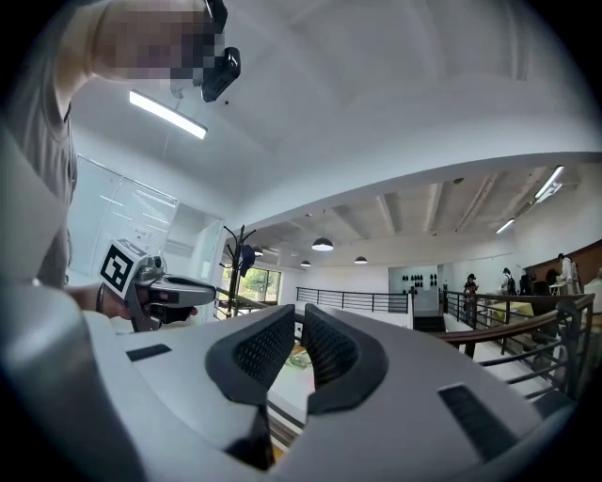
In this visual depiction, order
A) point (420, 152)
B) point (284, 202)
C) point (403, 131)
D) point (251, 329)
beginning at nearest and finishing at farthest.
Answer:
point (251, 329) → point (420, 152) → point (403, 131) → point (284, 202)

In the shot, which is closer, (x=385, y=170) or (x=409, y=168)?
(x=409, y=168)

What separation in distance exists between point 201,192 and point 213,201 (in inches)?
12.39

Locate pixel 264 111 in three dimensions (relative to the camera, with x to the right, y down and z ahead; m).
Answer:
(-0.582, -2.001, 1.787)

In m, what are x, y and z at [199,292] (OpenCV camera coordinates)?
(-0.156, 0.084, 0.184)

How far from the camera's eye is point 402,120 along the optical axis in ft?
3.37

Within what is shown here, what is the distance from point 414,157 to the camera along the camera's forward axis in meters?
0.90

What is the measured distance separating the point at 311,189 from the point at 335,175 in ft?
1.01

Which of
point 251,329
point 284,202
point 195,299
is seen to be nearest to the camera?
point 251,329

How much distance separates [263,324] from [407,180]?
1.36m

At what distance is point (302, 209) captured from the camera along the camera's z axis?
166.5 cm

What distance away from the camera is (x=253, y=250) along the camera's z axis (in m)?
1.17

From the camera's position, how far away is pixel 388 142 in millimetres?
1084

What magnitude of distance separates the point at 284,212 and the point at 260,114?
1728mm

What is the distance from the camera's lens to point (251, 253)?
3.729ft

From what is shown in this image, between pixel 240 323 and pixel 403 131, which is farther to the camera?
pixel 403 131

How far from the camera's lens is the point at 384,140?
1.12 meters

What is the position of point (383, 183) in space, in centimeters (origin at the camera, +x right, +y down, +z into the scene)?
(68.8, -45.9, 106.1)

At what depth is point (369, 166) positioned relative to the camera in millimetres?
1163

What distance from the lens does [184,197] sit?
2207 mm

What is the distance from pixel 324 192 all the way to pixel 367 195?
0.42 m

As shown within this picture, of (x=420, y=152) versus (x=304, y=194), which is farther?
(x=304, y=194)

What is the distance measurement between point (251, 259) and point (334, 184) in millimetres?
1056
